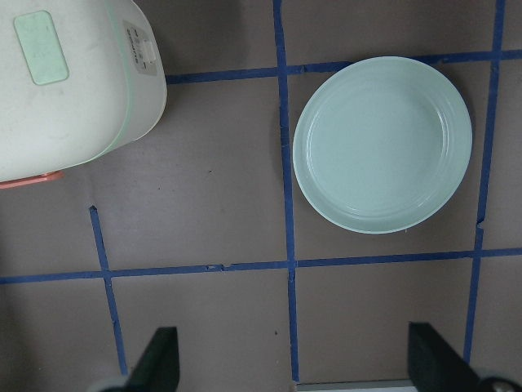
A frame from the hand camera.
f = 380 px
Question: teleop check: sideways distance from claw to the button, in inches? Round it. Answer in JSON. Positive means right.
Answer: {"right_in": -6}

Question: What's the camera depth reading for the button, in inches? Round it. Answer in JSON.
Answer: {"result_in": 10}

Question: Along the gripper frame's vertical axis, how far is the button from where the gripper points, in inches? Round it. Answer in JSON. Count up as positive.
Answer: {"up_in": 6}

